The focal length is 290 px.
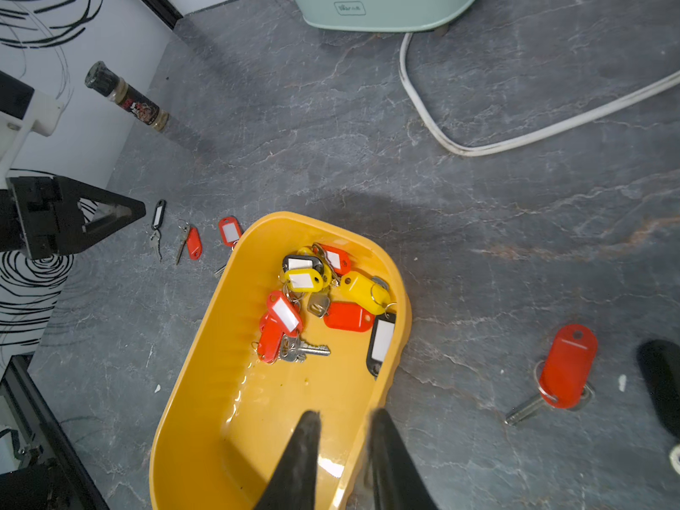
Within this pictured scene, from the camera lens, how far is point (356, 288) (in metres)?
0.250

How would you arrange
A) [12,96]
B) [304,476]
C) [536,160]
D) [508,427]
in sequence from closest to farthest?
1. [304,476]
2. [508,427]
3. [536,160]
4. [12,96]

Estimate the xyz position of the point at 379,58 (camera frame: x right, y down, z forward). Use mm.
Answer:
(44, -204, 317)

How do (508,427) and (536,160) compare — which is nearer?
(508,427)

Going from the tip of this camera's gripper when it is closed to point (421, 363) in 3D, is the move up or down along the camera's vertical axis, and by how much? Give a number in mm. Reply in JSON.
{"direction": "down", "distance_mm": 28}

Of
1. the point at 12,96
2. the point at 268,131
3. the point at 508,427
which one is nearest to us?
the point at 508,427

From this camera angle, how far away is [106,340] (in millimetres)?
429

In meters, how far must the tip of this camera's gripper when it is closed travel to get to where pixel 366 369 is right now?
0.146

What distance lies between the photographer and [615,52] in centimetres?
21.0

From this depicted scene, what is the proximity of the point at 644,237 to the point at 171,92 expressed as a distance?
67.9 cm

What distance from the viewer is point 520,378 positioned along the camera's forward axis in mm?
189

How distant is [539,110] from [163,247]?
0.471 metres

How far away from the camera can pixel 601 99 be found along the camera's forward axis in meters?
0.206

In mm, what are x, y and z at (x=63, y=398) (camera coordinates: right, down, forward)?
(-424, 206, 444)

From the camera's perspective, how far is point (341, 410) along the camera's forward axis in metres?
0.236

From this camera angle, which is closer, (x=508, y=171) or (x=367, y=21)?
(x=508, y=171)

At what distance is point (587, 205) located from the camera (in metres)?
0.195

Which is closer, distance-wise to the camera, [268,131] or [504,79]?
[504,79]

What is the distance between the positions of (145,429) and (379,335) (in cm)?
31.5

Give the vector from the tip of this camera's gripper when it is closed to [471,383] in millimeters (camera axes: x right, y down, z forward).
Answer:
(91, 34, 105)

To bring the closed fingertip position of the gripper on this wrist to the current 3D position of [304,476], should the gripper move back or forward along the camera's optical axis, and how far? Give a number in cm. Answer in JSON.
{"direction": "back", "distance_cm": 2.9}

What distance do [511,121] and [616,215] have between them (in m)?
0.101

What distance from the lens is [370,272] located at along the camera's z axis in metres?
0.253

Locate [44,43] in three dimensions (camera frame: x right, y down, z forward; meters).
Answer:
(-0.517, -0.346, 0.505)

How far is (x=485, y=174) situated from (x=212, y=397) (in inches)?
12.02

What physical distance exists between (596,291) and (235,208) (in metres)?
0.361

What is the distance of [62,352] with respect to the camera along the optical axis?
479 millimetres
